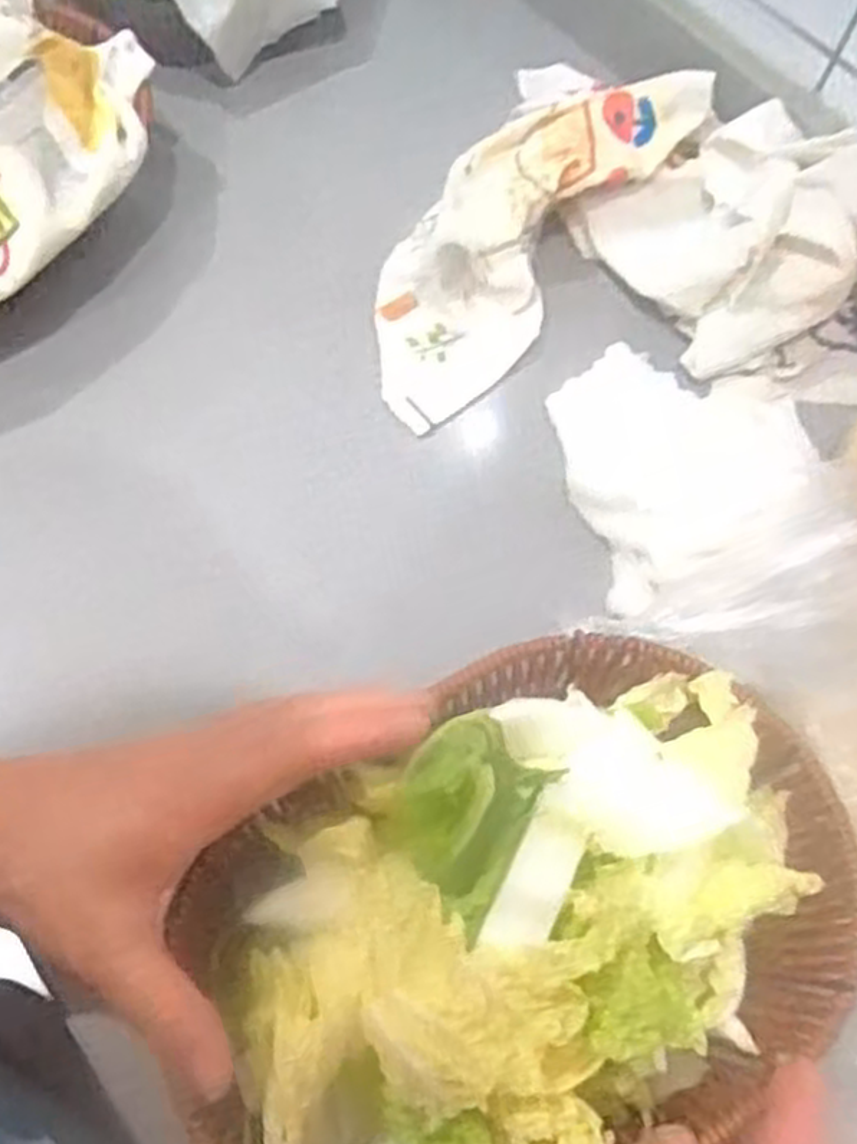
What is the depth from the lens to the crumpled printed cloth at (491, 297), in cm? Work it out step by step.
Opposite edges: (700, 70), (413, 435)
Real span parallel to the image plane ≈ 22.1 cm
Span in pixels = √((700 − 413)² + (435 − 70)²) = 464 px
Focal length ≈ 1090 px
Distance = focal length × real span ÷ span in pixels = 1090 × 22.1 ÷ 464 = 51.9 cm
